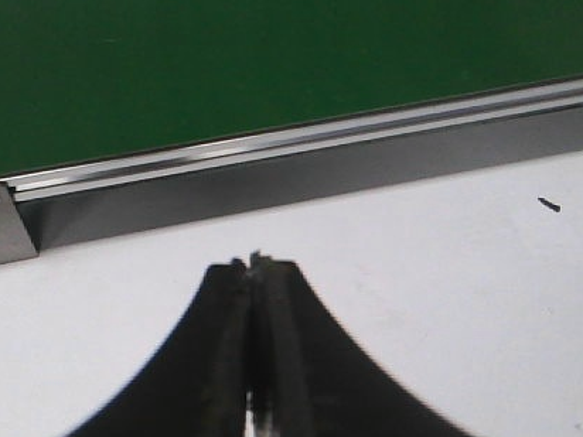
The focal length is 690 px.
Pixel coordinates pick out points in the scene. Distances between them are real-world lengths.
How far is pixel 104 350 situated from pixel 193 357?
27.6cm

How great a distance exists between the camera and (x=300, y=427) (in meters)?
0.074

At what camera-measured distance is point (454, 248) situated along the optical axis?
388mm

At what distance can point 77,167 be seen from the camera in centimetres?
32.2

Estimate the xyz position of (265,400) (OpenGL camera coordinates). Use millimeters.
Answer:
(-4, -25, -99)

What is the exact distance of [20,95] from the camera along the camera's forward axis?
0.341 m

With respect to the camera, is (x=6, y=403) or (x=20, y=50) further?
(x=20, y=50)

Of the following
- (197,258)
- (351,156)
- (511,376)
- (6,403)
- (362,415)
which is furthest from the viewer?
(351,156)

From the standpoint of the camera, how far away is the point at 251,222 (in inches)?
15.35

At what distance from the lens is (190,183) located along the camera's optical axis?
40.1 cm

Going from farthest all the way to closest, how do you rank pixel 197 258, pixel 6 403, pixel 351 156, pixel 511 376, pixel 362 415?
pixel 351 156
pixel 197 258
pixel 511 376
pixel 6 403
pixel 362 415

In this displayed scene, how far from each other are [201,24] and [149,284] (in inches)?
5.67

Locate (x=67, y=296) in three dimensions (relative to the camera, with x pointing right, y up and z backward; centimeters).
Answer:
(-11.6, -4.0, -36.0)

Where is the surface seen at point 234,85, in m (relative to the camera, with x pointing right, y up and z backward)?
(-0.029, 0.068, -0.351)

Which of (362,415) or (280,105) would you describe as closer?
(362,415)

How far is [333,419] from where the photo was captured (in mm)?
74

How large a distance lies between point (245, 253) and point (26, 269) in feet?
0.384

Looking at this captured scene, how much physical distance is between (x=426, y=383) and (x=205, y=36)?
0.689 ft

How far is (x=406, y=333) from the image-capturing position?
1.185 feet

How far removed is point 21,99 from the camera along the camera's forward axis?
0.340m

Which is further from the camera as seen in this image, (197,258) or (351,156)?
(351,156)

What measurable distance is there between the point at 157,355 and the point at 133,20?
0.320 meters

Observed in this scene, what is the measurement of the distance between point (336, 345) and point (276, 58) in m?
0.289
